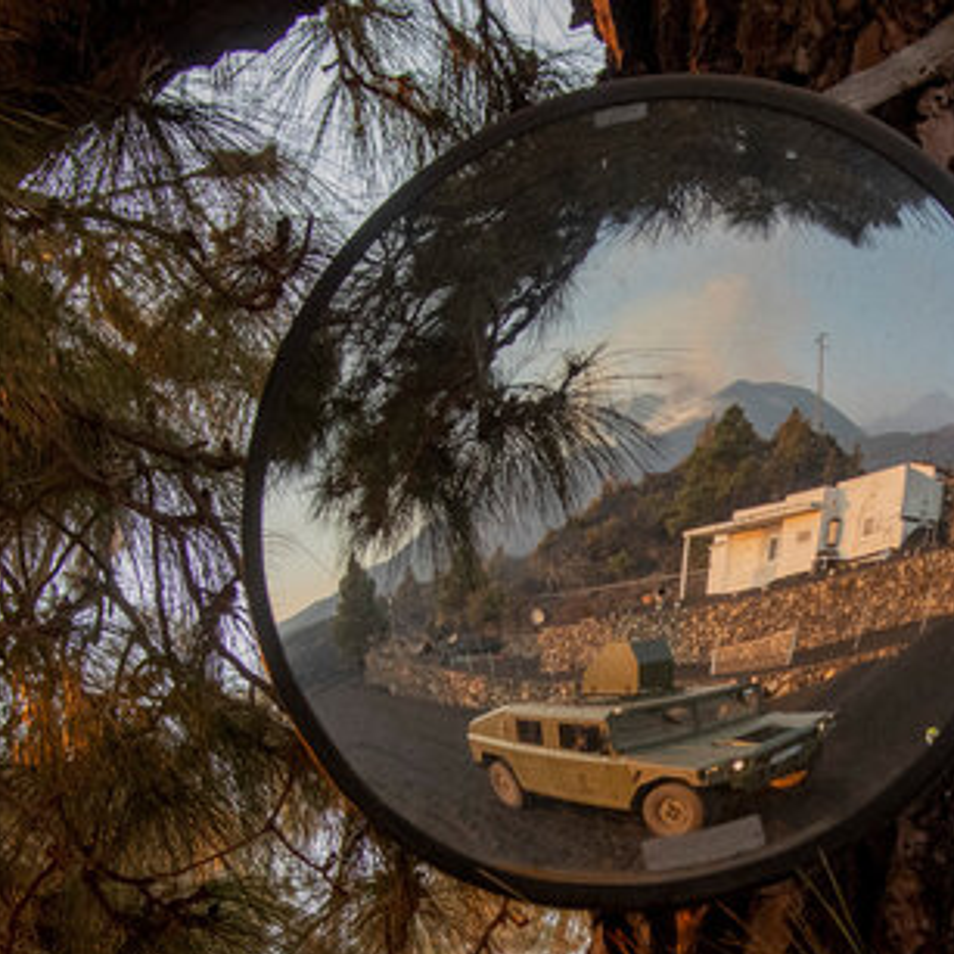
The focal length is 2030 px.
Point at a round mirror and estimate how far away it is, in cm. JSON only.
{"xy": [657, 489], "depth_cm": 144.3}
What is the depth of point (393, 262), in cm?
154.9
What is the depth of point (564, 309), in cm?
147.3
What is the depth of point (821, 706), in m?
1.393
